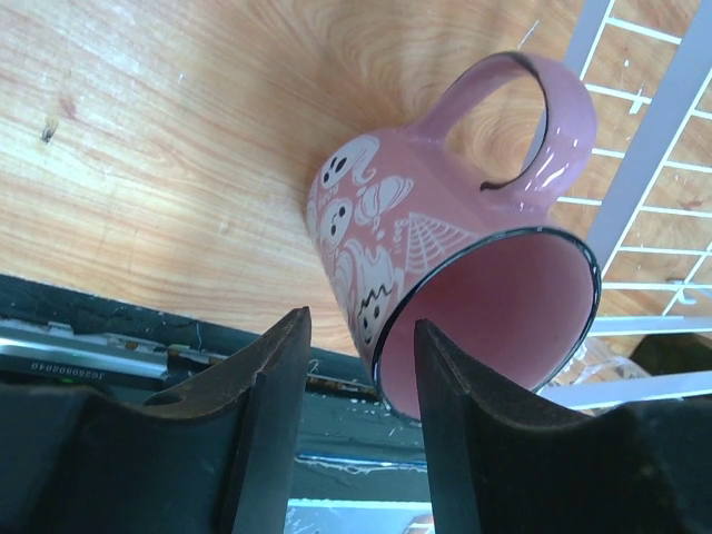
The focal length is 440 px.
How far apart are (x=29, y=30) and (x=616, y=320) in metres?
0.350

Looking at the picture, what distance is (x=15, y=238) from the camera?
196 mm

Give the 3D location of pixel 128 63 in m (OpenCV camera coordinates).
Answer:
(-0.095, -0.083, 0.173)

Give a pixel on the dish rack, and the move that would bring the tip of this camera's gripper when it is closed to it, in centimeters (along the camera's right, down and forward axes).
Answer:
(659, 145), offset (9.8, -6.0, -0.9)

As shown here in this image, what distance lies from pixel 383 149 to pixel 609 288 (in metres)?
0.246

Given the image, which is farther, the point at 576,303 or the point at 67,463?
the point at 576,303

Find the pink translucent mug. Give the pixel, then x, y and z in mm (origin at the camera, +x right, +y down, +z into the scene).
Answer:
(384,239), at (7, -10, 144)

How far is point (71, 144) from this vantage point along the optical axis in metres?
0.183

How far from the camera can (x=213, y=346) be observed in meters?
0.287

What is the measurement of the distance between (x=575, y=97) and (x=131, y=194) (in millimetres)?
186

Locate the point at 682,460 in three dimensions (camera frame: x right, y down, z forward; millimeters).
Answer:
(23, 14, 31)

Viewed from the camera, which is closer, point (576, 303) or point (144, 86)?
point (576, 303)

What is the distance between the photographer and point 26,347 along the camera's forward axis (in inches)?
9.00

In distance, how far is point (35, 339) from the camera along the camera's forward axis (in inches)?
9.12

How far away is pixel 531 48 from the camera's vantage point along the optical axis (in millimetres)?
219

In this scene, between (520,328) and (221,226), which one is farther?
(221,226)

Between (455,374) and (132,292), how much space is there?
0.194 meters

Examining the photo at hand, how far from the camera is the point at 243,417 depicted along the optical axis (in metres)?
0.070

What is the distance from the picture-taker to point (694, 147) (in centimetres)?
29.0

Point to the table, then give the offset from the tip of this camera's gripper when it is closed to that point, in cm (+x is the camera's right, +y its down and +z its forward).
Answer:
[167,145], offset (-8.7, -7.5, 4.4)
